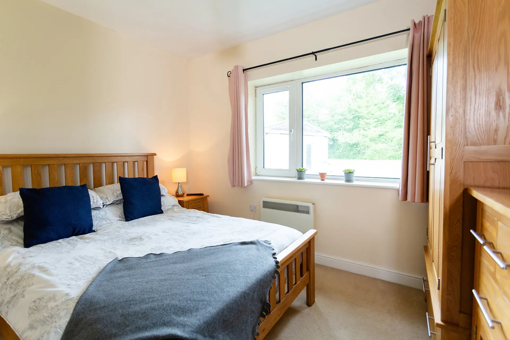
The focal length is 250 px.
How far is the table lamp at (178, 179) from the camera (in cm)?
330.3
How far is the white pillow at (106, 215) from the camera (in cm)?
229.7
